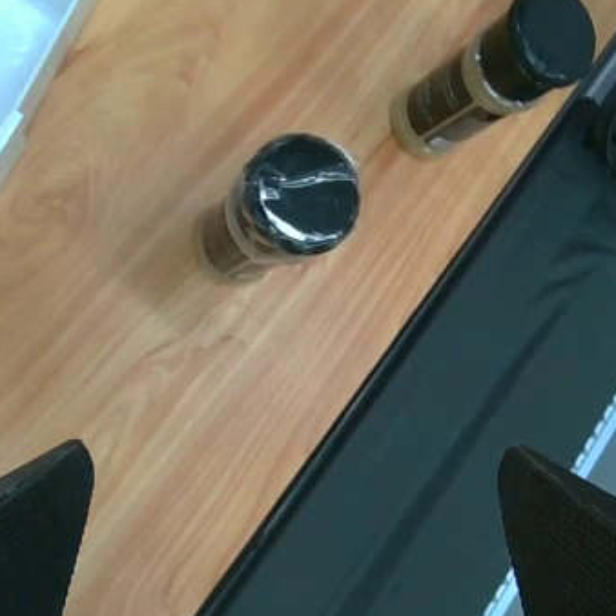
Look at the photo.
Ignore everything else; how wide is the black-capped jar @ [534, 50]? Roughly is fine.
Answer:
3cm.
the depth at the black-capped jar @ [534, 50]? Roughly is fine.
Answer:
27cm.
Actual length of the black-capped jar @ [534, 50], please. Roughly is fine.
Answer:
11cm.
